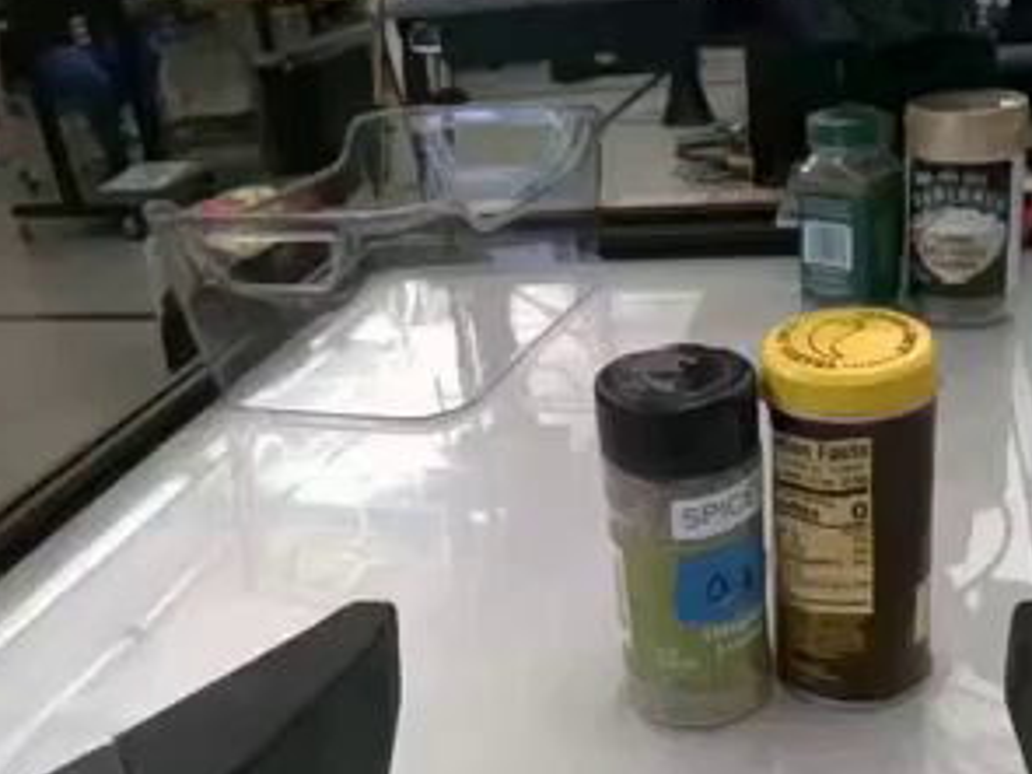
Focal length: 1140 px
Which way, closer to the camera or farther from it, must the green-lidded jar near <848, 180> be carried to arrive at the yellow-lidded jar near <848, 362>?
closer
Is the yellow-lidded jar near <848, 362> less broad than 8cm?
Yes.
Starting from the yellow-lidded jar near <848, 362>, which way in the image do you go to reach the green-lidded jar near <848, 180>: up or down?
up
